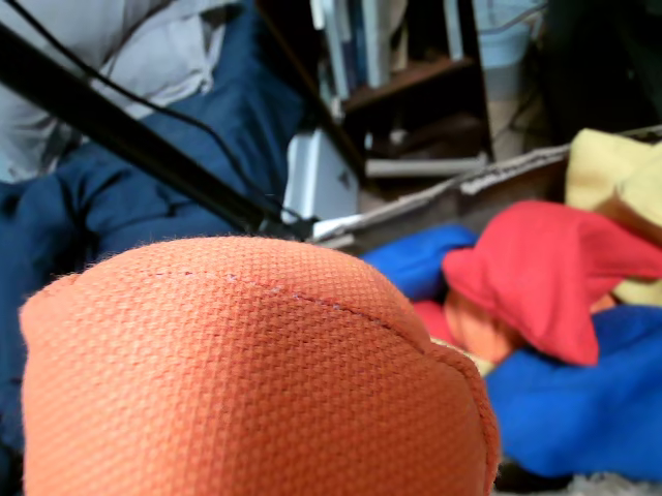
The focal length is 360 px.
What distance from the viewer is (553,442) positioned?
0.494ft

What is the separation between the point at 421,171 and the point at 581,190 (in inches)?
31.38

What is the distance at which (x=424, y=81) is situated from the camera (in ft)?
2.508

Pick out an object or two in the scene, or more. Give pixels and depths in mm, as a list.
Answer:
- coloured bags (539,279): 136 mm

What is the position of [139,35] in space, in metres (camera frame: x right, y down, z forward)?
(-0.388, -0.446, 0.734)

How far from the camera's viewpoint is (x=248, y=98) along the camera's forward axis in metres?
0.696

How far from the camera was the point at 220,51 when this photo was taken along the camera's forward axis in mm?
764

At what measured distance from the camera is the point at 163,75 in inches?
29.54

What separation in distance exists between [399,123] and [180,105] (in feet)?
1.767

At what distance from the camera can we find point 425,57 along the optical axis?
0.768 metres

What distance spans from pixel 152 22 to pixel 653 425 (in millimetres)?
935

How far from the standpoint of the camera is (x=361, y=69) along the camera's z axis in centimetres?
77.2

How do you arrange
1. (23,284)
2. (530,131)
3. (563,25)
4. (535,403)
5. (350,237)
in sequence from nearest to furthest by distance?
(535,403) < (350,237) < (23,284) < (563,25) < (530,131)

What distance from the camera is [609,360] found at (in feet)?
0.414

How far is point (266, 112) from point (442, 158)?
18.95 inches

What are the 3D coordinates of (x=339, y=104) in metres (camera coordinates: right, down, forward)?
(0.024, -0.335, 0.811)

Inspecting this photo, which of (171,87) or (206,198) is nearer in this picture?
(206,198)

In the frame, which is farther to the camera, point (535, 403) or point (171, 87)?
point (171, 87)
